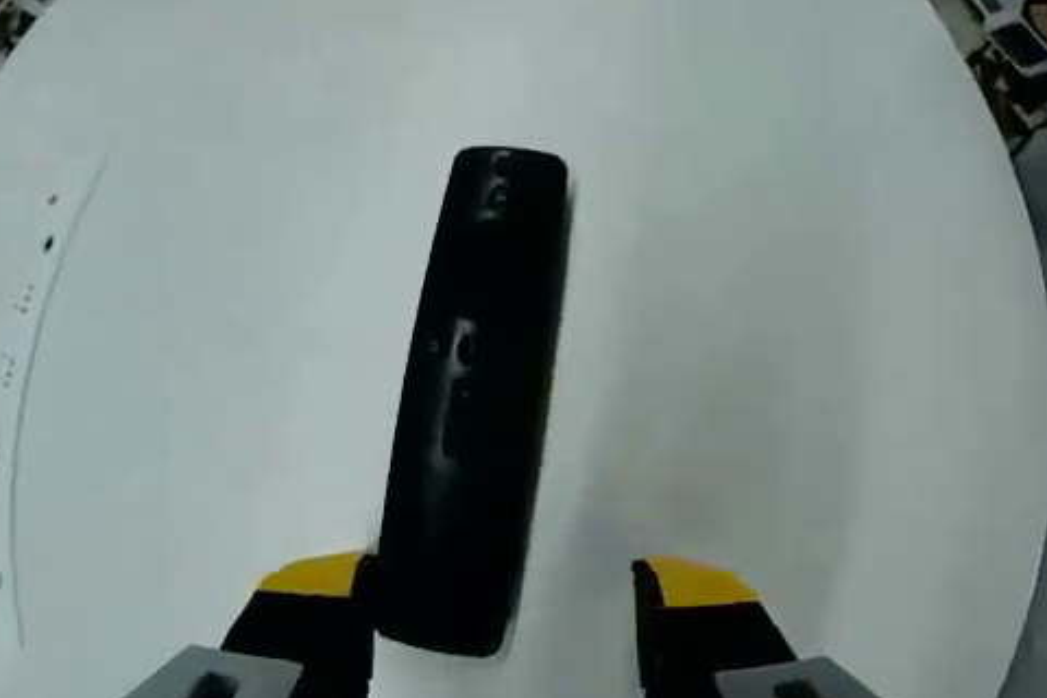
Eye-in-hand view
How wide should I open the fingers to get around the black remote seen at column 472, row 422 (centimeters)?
A gripper closing on the black remote seen at column 472, row 422 needs an opening of about 3.9 cm.
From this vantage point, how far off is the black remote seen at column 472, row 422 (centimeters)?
From where the picture was taken, the black remote seen at column 472, row 422 is about 12.2 cm away.
